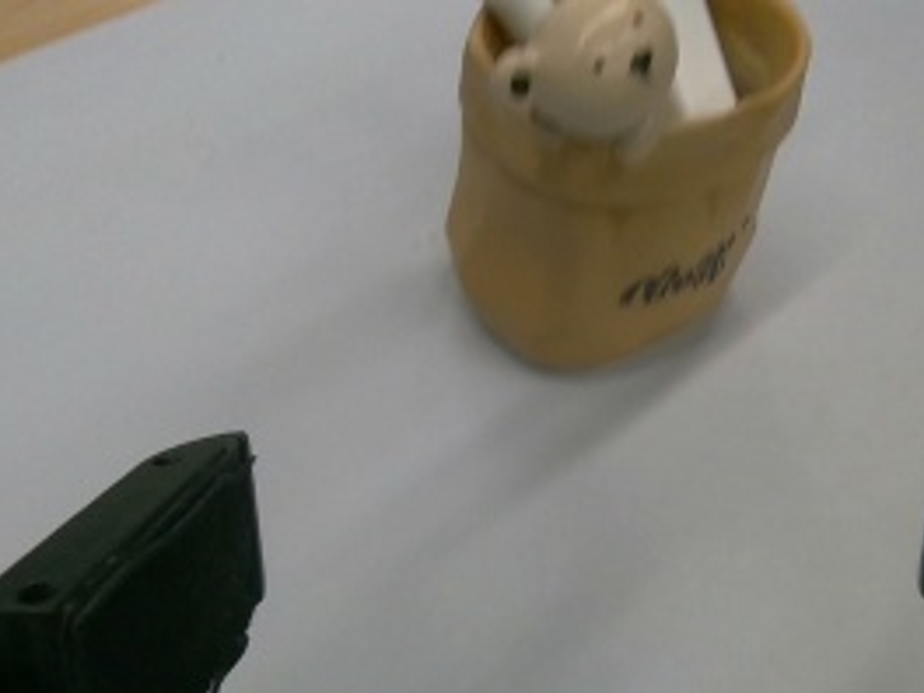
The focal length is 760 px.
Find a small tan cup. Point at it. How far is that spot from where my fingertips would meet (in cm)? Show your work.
Where the fingertips would meet: pixel (577, 463), depth ≈ 11.2 cm
Small tan cup: pixel (603, 246), depth ≈ 17.1 cm
Forward = object depth − fingertip depth = 17.1 − 11.2 = 5.9 cm
Right of the fingertips ≈ 1.2 cm
Down from the fingertips ≈ -4.5 cm
Distance = √(forward² + right² + down²) = √(5.9² + 1.2² + (-4.5)²) = 7.5 cm
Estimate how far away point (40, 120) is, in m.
0.27
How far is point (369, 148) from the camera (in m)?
0.26
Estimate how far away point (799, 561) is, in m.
0.18
